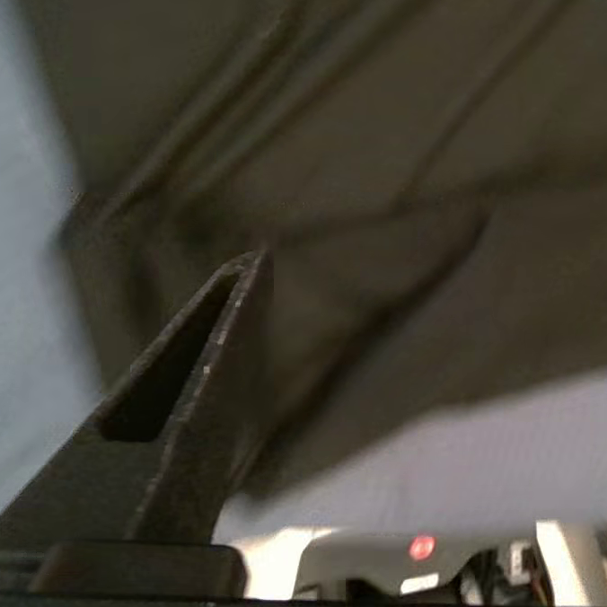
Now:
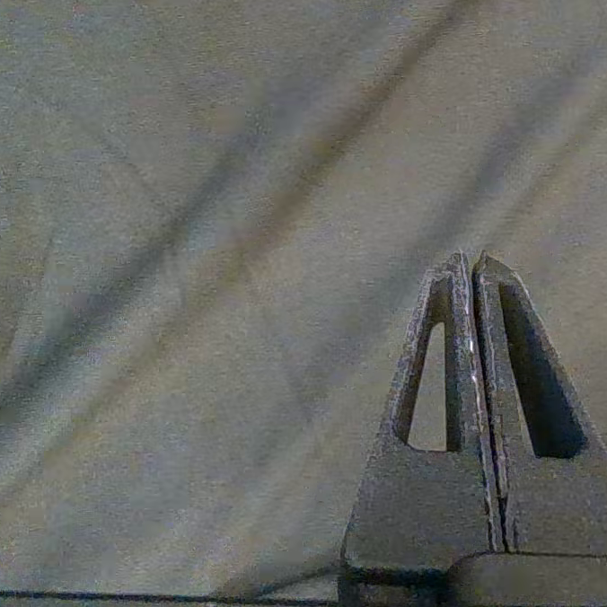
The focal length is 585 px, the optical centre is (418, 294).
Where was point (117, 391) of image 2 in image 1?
[339, 88]
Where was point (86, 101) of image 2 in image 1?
out of view
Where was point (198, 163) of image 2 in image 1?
out of view
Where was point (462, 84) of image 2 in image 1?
out of view
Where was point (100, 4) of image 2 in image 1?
out of view
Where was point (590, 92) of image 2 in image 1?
out of view
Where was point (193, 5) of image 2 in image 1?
out of view
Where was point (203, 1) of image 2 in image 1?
out of view
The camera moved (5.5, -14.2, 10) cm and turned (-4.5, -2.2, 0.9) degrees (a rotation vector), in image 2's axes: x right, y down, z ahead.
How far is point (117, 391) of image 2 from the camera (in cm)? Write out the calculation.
Same point in image 1: (339, 88)
Lens distortion: small
Without the rotation = (339, 88) rotated by (4.5, 2.2, -0.9) degrees = (356, 37)
Disparity in y = 37 − 391 = -354 px
Pixels from centre = 37 − 294 = -257 px
Depth = (focal length × move down − pixels from centre × move ahead) ÷ disparity = (585 × (-14.2) − (-257) × 10) ÷ (-354) = (-8307 − (-2570)) ÷ (-354) = -5737 ÷ (-354) = 16.2 cm
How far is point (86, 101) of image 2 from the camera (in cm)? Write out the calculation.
Same point in image 1: out of view, so can't triangulate
Depth ≈ 15.0 cm
